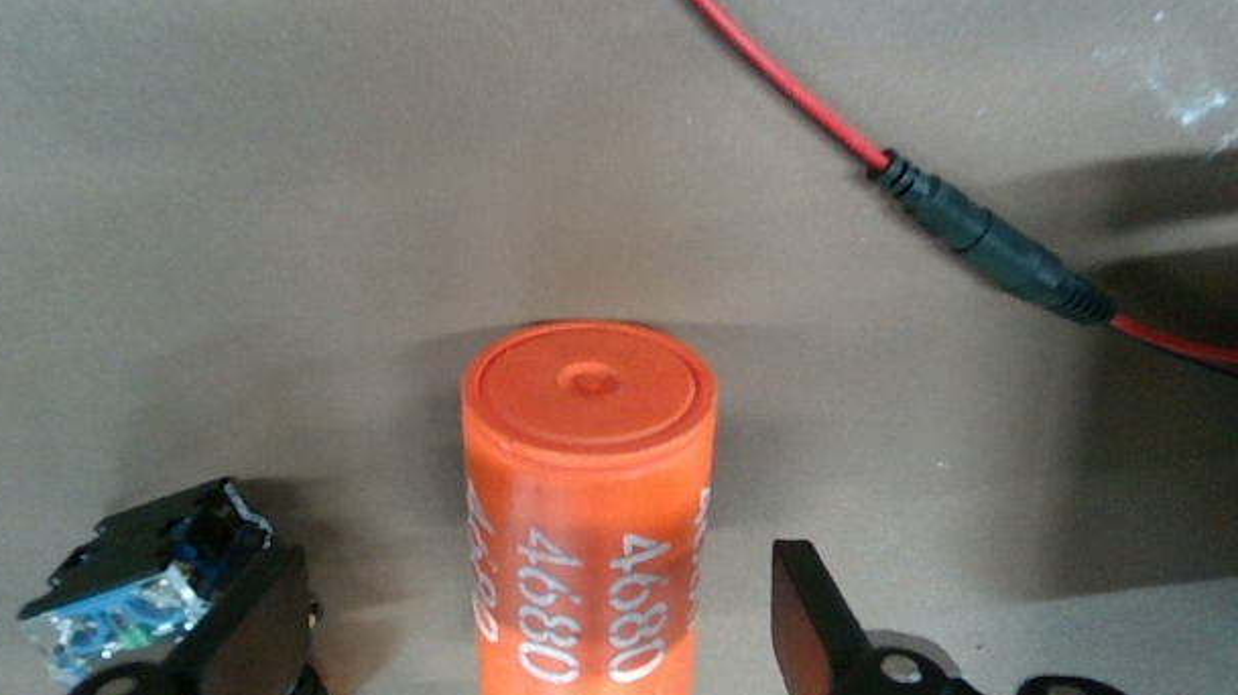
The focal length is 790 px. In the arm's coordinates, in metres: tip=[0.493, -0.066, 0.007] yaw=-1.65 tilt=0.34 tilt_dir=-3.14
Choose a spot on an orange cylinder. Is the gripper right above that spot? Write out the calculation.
Orange cylinder: pixel (588, 561)
Where the gripper would land: (544, 560)
Offset right in the picture ≈ 0.009 m
Offset up in the picture ≈ 0.025 m
Picture right, in the arm's axes = (cos(yaw), sin(yaw)) = (cos(-1.65), sin(-1.65)) = (-0.079, -0.997)
Picture up, in the arm's axes = (-sin(yaw), cos(yaw)) = (0.997, -0.079)
Move = offset right × picture right + offset up × picture up = 0.009 × (-0.079, -0.997) + 0.025 × (0.997, -0.079) = (0.024, -0.011) m
New position = tip + move = (0.493, -0.066) + (0.024, -0.011) = (0.517, -0.077) m
Distance to move = √(0.024² + (-0.011)²) = 0.026 m
Lined up (within 0.02 m)? 0.026 ≥ 0.02, so no
